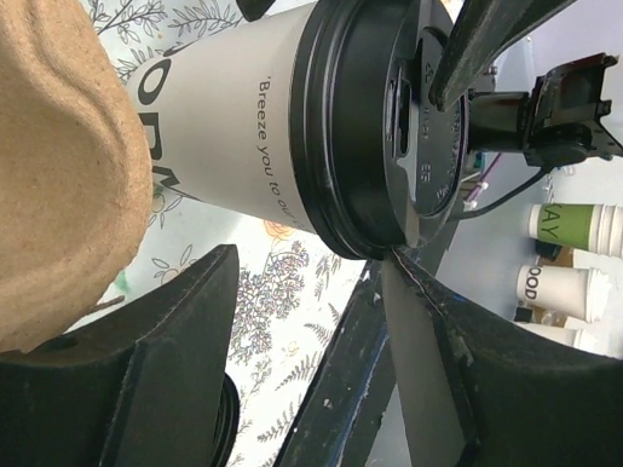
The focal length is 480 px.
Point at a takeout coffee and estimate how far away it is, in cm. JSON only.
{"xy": [294, 117], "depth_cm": 12.0}
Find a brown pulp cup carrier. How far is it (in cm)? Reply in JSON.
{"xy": [45, 165], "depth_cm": 11.6}
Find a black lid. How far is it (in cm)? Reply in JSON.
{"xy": [378, 154], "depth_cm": 11.5}
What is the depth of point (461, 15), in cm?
12.7
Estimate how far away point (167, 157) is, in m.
0.17
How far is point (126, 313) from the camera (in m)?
0.09
